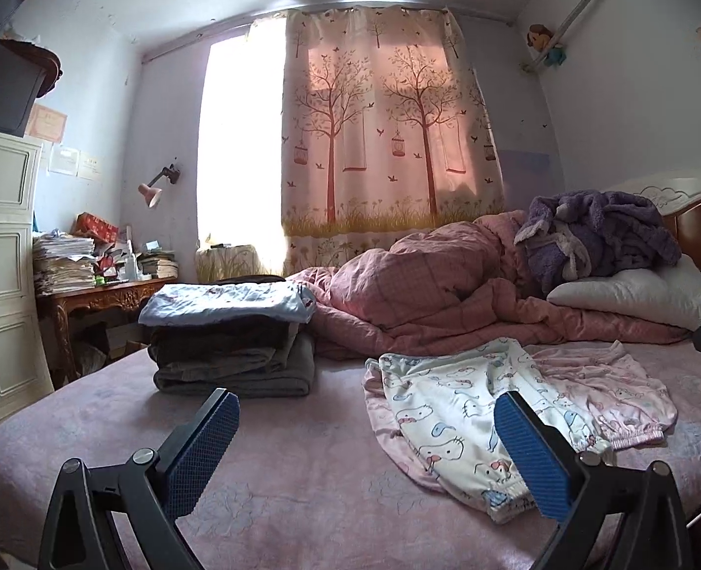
[INFO] the surface at (483, 238) compared to the surface at (248, 87), nearer: the surface at (483, 238)
[INFO] point-to-point distance the surface at (248, 87)–the surface at (483, 238): 1.66 m
[INFO] lens-to-surface at (418, 442) distance: 0.27 m
[INFO] the surface at (500, 66) distance from lens: 1.48 m
